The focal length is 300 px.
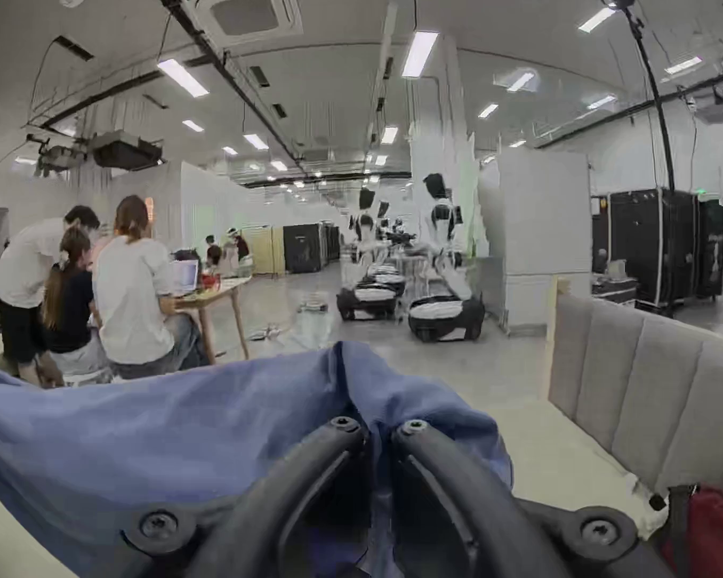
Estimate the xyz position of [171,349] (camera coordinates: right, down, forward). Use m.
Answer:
(-0.892, 0.289, 1.237)

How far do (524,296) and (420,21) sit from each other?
16.653ft

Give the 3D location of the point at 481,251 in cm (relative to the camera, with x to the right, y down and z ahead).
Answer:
(128.4, -39.9, 307.1)

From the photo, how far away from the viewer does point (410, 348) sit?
2622 mm

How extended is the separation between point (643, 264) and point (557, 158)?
169.2cm

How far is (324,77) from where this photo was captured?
5.707 m

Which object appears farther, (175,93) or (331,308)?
(175,93)

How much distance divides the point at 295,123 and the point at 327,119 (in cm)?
86.2

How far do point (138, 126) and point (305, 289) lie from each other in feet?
18.090

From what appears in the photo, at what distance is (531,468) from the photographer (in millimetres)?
544

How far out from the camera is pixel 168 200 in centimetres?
576.4

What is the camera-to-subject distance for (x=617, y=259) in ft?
9.562

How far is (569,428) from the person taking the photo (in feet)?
2.078

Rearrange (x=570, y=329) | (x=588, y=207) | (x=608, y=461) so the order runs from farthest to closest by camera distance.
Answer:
1. (x=588, y=207)
2. (x=570, y=329)
3. (x=608, y=461)

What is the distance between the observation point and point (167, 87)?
4769 millimetres

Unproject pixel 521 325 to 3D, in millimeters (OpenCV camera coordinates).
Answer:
(1540, 370, 2650)

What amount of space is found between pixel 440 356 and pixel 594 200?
10.820 feet

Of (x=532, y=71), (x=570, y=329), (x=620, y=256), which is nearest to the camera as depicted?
(x=570, y=329)

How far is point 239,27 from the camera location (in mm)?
2126

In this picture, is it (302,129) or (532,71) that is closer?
(532,71)

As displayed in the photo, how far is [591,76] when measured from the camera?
4.583 meters

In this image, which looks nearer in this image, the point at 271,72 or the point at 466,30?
the point at 466,30

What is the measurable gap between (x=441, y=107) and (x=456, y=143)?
772mm
